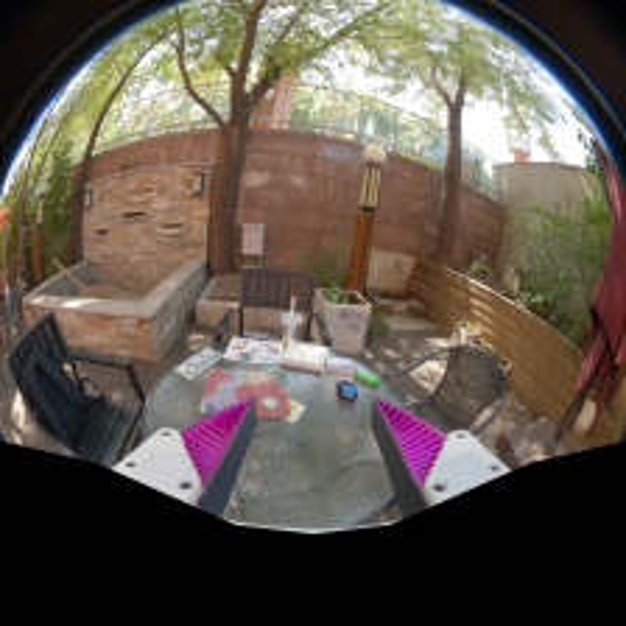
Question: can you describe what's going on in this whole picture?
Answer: it's an outdoor patio with a glass-topped table, a few dark chairs, and some papers, a drink cup and small items on the table. behind it there are trees, a stone-faced basin, a lamp post and a tall reddish-brown wall. two gripper fingers with bright magenta ridged insides reach in from the bottom.

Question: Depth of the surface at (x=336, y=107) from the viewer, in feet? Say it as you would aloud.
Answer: nine feet

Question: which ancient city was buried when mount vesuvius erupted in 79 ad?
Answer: pompeii was buried by the eruption, along with nearby towns like herculaneum.

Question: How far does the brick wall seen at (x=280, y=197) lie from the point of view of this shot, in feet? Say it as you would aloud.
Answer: eleven feet

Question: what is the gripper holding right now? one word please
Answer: nothing

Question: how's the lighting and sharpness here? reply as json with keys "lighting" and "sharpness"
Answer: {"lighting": "bright daylight with dappled shade", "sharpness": "a bit soft and low resolution"}

